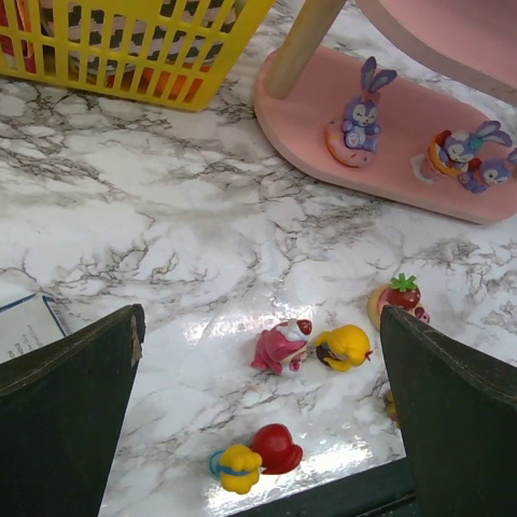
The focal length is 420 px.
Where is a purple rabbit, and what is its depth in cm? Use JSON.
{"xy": [360, 128], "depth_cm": 43.8}
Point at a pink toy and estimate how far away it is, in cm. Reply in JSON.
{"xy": [281, 345], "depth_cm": 33.2}
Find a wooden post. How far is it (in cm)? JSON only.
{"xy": [312, 24], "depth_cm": 35.8}
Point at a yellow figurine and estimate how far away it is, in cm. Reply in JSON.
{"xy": [344, 347], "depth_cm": 35.8}
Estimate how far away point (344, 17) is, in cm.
58.3
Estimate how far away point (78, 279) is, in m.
0.34
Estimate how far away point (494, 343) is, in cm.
49.8
